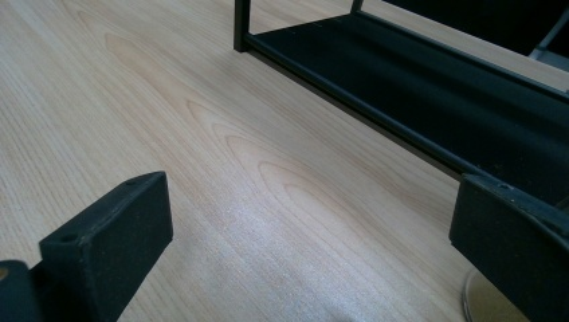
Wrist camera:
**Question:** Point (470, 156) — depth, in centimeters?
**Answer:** 26 centimeters

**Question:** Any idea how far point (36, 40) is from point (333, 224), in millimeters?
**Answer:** 369 millimeters

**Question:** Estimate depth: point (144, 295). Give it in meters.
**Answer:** 0.15 meters

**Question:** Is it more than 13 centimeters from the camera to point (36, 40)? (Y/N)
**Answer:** Y

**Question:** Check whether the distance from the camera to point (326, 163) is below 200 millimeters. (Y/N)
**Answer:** N

